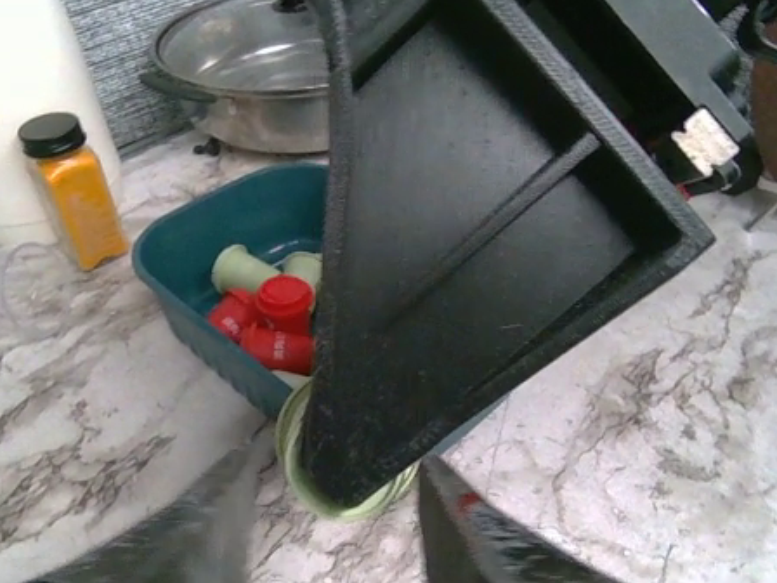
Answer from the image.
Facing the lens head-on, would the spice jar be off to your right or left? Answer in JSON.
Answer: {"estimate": "right"}
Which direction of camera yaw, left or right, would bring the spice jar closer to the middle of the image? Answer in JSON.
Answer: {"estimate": "left"}
